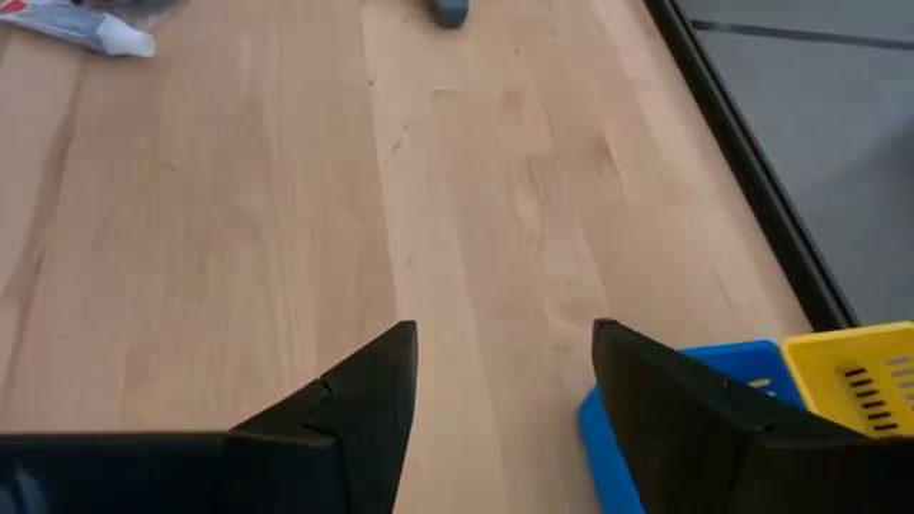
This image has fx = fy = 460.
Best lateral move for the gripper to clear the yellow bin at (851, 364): left.
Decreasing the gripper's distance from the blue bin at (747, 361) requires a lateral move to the right.
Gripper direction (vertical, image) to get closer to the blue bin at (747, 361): down.
